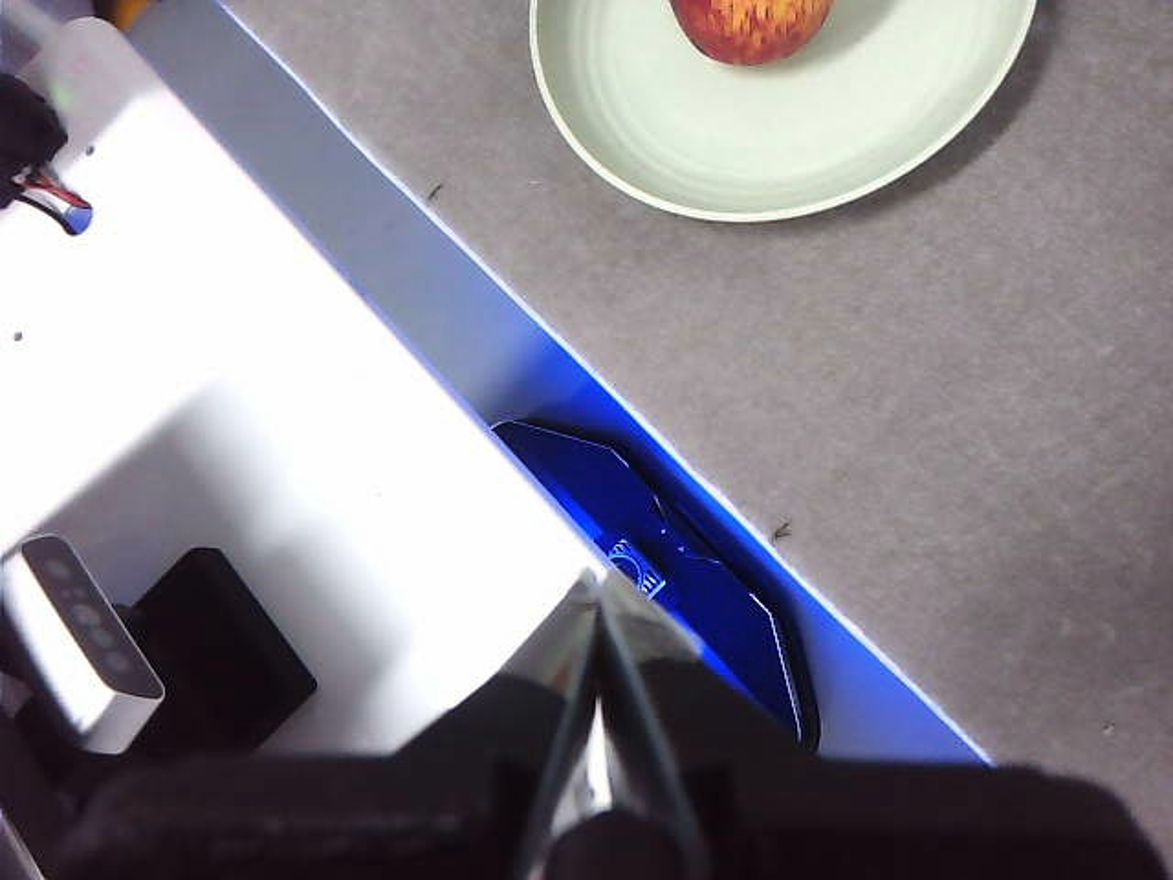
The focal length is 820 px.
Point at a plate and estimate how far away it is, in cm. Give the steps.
Position in the image: (768, 129)
Opposite edges: (548, 111), (979, 111)
Size in the image = 979 - 548 = 431 px
Actual size: about 16.8 cm
Depth = focal length * actual size / size in the image = 820 * 16.8 / 431 = 32.0 cm
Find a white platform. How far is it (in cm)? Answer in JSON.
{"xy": [241, 385], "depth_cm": 39.0}
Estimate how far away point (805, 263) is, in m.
0.34
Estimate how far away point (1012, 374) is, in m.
0.31
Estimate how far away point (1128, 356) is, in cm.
30.0
